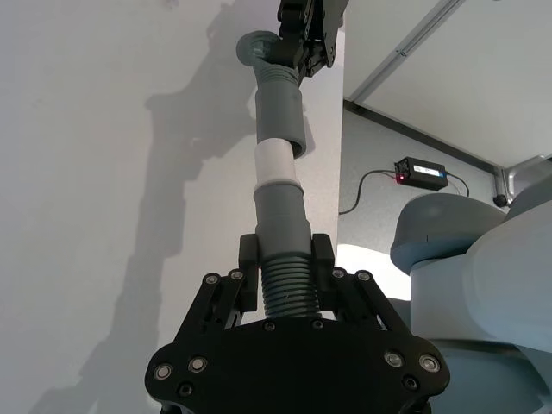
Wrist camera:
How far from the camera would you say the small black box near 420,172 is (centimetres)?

About 179.5 centimetres.

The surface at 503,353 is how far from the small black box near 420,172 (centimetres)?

About 156.8 centimetres.

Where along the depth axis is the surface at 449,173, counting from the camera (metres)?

About 2.049 metres.

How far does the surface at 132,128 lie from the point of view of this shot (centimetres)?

About 28.9 centimetres.

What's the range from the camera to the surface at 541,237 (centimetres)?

About 29.9 centimetres.

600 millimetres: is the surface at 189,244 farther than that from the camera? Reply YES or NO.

NO.

